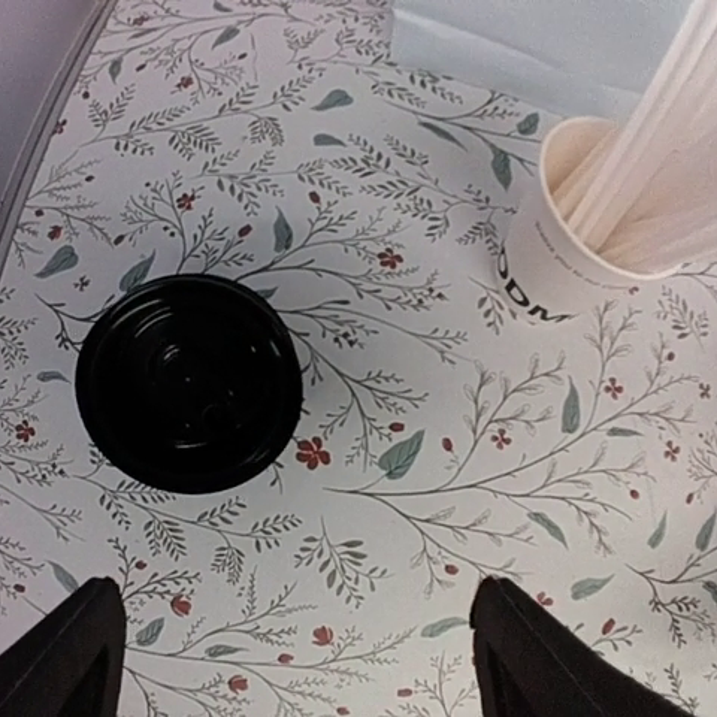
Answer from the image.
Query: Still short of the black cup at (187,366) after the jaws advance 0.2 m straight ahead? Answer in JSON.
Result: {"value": false}
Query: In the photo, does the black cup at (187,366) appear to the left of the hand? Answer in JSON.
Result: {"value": true}
